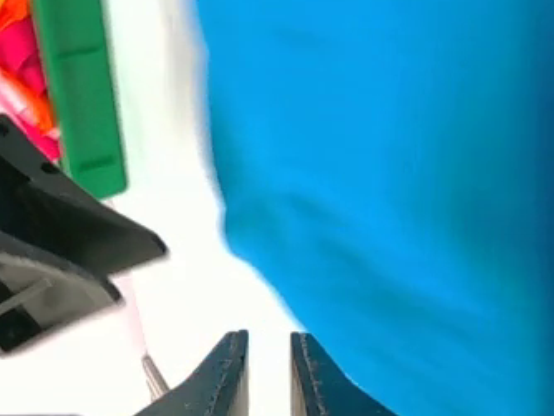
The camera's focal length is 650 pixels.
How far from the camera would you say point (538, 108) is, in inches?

5.7 inches

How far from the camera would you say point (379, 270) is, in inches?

9.0 inches

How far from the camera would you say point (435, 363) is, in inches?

8.5 inches

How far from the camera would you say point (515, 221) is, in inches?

6.3 inches

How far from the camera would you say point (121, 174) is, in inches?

27.4 inches

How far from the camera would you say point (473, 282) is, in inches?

7.1 inches

